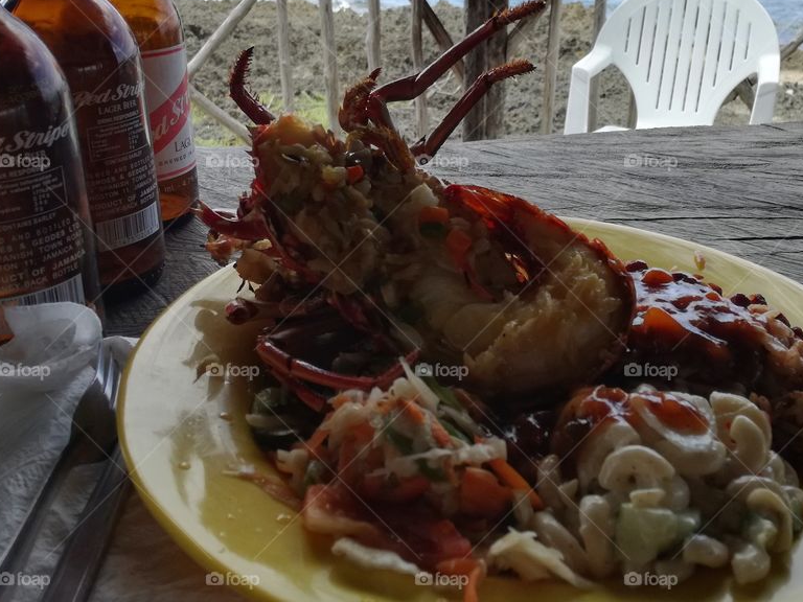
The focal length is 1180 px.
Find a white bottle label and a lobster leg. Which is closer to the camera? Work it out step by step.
White bottle label: at (169, 111), depth ≈ 64.4 cm
Lobster leg: at (454, 55), depth ≈ 55.3 cm
Depths: 55.3 < 64.4
Closer to the camera: lobster leg
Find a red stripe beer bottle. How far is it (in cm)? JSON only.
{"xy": [94, 99], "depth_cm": 57.2}
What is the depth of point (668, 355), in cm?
51.8
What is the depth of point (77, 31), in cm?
57.3
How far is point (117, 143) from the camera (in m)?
0.580
